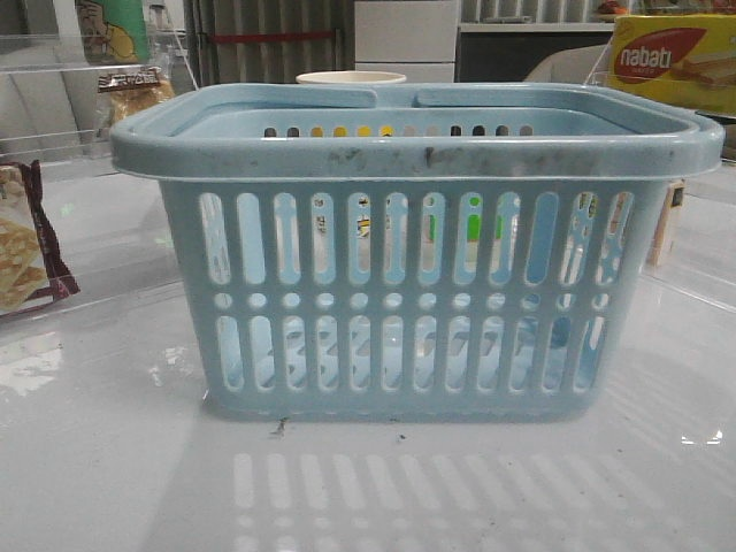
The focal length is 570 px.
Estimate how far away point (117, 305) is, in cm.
50.4
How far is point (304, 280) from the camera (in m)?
0.310
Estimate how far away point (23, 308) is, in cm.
47.2
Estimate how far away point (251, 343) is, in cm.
32.7
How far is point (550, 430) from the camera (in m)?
0.352
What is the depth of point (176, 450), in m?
0.337
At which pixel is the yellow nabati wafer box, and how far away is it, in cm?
(688, 60), 58.6 cm
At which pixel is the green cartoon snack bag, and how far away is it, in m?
(112, 31), 0.587 m
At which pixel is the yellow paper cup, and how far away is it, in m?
(324, 77), 0.669 m
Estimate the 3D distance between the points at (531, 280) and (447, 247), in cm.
5.1
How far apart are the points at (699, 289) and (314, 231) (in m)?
0.405
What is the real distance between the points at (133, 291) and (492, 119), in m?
0.356
